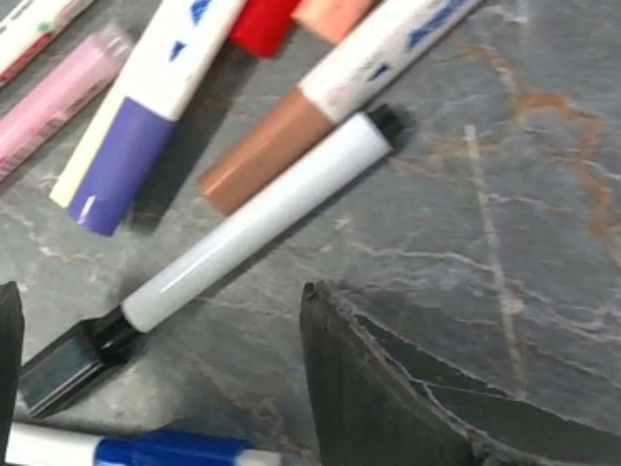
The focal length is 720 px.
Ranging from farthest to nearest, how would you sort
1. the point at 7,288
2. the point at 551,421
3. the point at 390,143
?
the point at 390,143, the point at 7,288, the point at 551,421

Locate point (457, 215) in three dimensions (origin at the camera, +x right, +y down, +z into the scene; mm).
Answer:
(28, -4, 152)

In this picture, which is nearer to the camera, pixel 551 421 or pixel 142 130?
pixel 551 421

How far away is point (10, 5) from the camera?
177 mm

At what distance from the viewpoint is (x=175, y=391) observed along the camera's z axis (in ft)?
0.536

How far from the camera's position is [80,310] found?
0.169 metres

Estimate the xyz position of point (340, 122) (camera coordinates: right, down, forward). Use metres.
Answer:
(0.006, -0.023, 0.154)

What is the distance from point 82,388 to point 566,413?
0.327 feet

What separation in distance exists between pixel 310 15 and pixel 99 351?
0.281 ft

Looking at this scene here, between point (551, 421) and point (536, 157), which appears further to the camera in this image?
point (536, 157)

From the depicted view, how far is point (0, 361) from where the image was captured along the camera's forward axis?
0.119m

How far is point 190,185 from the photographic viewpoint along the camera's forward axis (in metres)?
0.164

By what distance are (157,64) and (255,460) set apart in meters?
0.086

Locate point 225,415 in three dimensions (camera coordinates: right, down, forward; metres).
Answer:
(-0.019, 0.041, 0.161)

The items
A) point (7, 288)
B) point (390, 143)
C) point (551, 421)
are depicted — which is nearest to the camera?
point (551, 421)

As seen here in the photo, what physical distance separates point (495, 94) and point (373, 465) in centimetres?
8.2

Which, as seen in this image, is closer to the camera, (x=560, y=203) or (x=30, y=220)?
(x=560, y=203)

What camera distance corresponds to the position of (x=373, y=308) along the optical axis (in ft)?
0.508

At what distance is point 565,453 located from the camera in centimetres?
7.2

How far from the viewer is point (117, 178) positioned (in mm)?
154

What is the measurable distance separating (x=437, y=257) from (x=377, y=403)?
58mm

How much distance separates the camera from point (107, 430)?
0.167 metres

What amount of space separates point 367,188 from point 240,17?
4.5cm
